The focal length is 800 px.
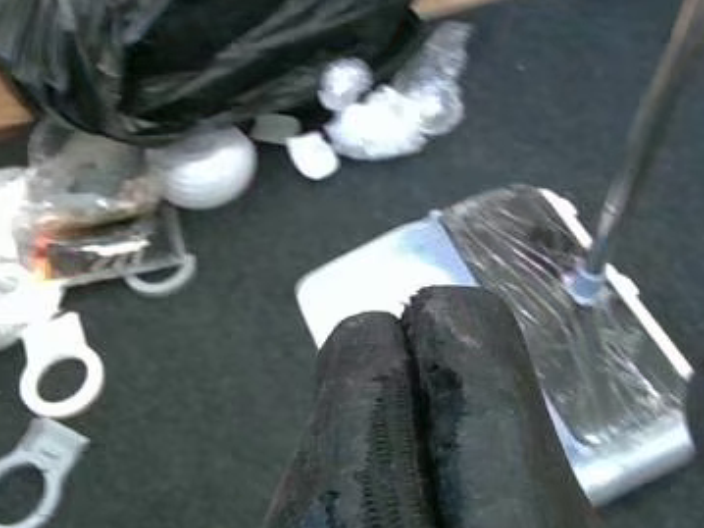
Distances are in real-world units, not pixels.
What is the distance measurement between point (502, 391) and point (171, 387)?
0.621 m

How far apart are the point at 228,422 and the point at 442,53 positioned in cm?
45.3

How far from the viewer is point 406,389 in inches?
3.10

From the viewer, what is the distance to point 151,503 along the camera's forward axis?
2.011ft

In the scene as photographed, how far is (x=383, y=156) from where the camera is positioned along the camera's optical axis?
2.598 feet

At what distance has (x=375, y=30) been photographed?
2.550 feet

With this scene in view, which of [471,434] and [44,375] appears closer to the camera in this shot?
[471,434]

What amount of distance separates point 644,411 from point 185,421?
35.7 cm

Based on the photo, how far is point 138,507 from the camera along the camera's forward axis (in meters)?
0.611

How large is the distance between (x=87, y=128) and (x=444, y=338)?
0.631 m

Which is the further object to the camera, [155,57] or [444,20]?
[444,20]

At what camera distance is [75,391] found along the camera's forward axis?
2.178 feet

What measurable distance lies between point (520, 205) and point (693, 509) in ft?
0.885

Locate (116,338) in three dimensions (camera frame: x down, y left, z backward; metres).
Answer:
(0.063, 0.201, -0.695)

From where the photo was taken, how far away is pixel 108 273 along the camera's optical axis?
0.719 m

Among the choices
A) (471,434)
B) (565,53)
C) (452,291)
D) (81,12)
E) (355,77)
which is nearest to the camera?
(471,434)

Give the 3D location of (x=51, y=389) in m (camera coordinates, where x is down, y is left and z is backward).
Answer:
(0.102, 0.245, -0.665)

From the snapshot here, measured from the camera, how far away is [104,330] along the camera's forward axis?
699 millimetres

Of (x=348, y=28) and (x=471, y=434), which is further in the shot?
(x=348, y=28)

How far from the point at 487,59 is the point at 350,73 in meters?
0.220

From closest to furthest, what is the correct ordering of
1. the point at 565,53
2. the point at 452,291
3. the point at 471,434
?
the point at 471,434 < the point at 452,291 < the point at 565,53

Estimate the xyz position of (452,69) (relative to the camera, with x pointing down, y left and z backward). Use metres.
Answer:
(-0.212, -0.112, -0.844)

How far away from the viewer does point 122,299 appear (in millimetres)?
717
